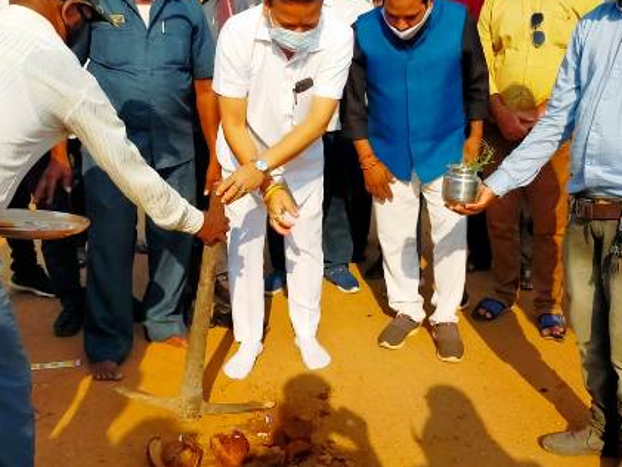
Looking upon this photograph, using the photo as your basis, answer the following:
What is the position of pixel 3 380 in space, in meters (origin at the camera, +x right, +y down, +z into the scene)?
(-0.97, 0.47, 2.11)

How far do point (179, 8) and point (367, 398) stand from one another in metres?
2.26

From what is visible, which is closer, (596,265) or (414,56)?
(596,265)

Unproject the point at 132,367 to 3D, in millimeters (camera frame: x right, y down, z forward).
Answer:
(-1003, 754, 3693)

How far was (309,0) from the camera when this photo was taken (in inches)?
116

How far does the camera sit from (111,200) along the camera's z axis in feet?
11.3

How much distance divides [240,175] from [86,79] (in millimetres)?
1051

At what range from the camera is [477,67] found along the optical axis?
3.51 m

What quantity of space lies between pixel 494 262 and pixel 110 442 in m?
2.70

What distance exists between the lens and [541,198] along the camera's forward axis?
3971 millimetres

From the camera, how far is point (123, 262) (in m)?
3.56

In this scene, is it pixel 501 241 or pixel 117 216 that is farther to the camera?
pixel 501 241

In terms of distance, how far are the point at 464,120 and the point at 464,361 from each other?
1.41m

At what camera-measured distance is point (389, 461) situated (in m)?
2.86

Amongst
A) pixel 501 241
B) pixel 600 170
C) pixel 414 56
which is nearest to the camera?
pixel 600 170

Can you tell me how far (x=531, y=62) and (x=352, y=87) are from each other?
3.64 ft

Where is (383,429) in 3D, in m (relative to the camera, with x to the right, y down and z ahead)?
(0.35, 0.95, 3.10)

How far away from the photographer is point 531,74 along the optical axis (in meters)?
3.79

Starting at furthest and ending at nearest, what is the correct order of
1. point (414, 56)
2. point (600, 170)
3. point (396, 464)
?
point (414, 56) → point (396, 464) → point (600, 170)

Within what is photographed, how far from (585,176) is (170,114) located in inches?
84.2

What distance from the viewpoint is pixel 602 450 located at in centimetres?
283

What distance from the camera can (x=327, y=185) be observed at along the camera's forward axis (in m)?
4.91

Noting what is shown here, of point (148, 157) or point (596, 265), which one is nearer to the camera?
point (596, 265)
